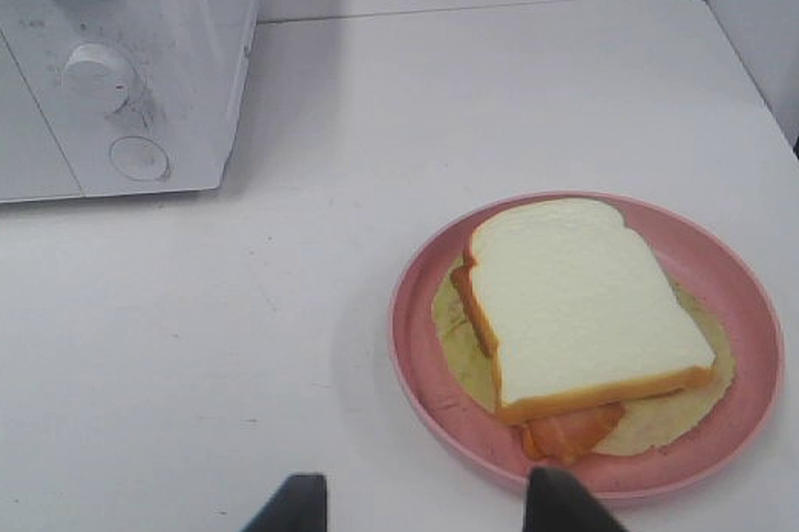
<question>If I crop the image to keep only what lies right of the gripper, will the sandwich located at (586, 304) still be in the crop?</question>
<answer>yes</answer>
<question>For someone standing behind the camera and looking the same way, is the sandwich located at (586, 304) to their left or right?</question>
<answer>right</answer>
